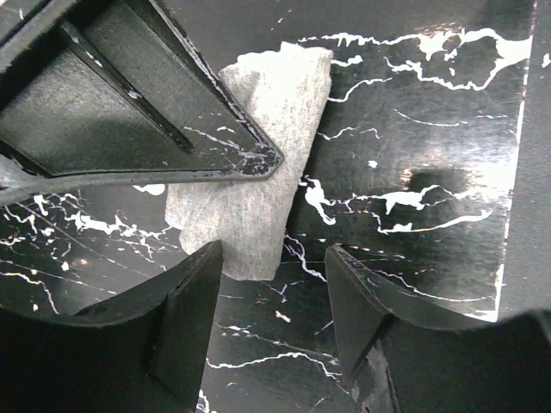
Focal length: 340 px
- What left-right shift would put the TCP in line with the grey cloth at (x=281, y=86) in meters?
- Measured left/right from the fingertips, the grey cloth at (x=281, y=86) sits 0.004 meters right.
- In the direction the gripper is pointing, how far off is the grey cloth at (x=281, y=86) in meters?
- To be level with the grey cloth at (x=281, y=86), the gripper must still advance 0.041 meters.
